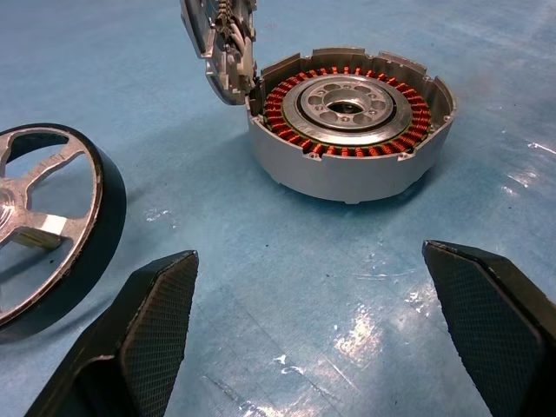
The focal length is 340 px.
Need depth of the point at <410, 400> from the camera. I need it in inches. A rough figure will do.
4 inches

how far away is the point at <36, 334> from the camera in this shot
I need it in inches. A rough figure will do.
5 inches

How far is the point at <68, 62> located from the point at <502, 314> (inches)? A rough figure will do.
12 inches

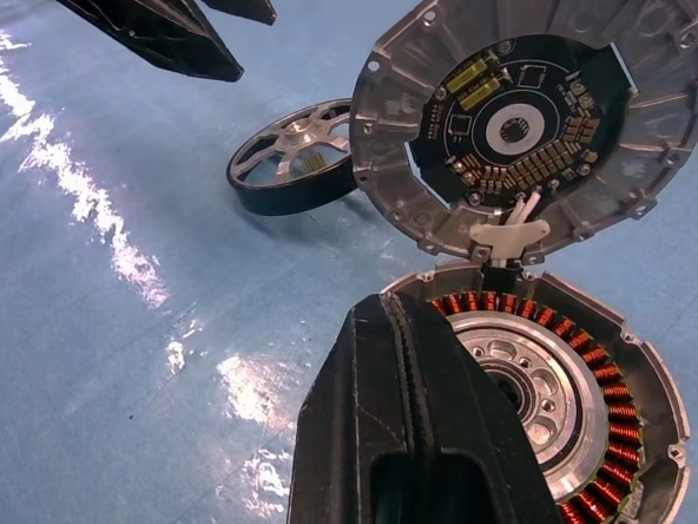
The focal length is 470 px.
Need depth of the point at <118, 227> from the camera. I need it in inches. A rough figure will do.
9 inches

how far away is the point at <482, 176> from the camera in this shot
I need it in inches. A rough figure will do.
6 inches

How far is the point at <482, 176> located from the point at <505, 31> (inches)? A rough figure will do.
2 inches

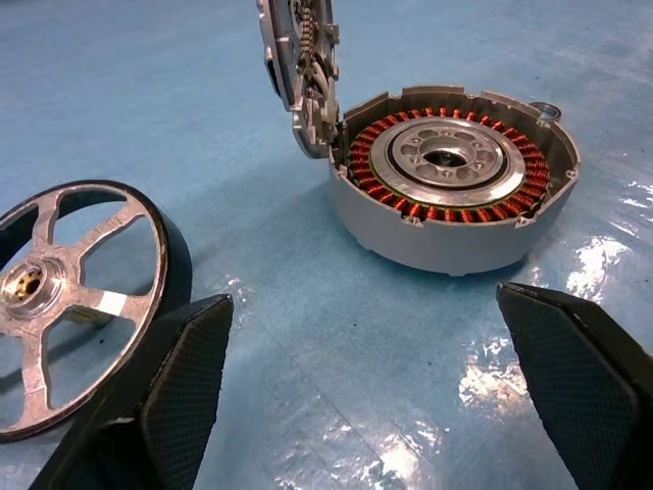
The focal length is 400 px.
Need depth of the point at <291, 94> from the camera. I need it in inches. A rough figure will do.
4 inches

how far away is the point at <559, 203> from the camera in this shot
I need it in inches. A rough figure will do.
5 inches

How far is the point at <440, 239> located from the point at <266, 349> (inches)? A rough figure will do.
3 inches

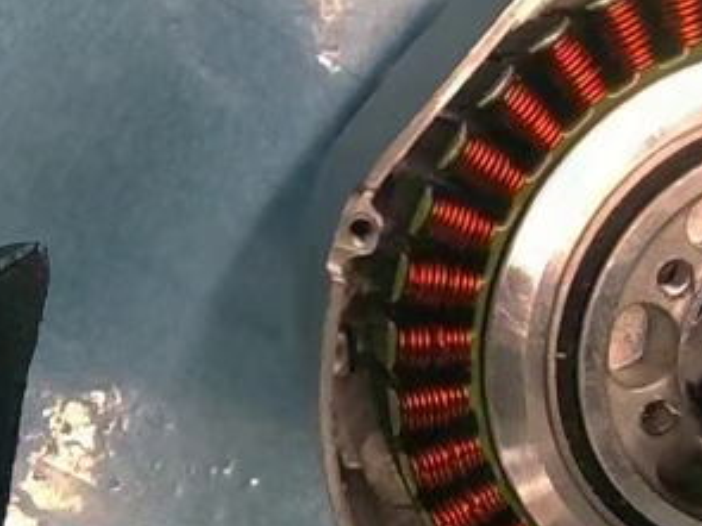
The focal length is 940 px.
Need depth of the point at <281, 246> from the camera. I need it in inches. A rough figure will do.
5 inches

how far away is the point at <274, 220> from the camera in this shot
I need it in inches. A rough figure will do.
5 inches

How far is the point at <281, 246> located from the point at <608, 94> (inches)? A rough figure will do.
2 inches

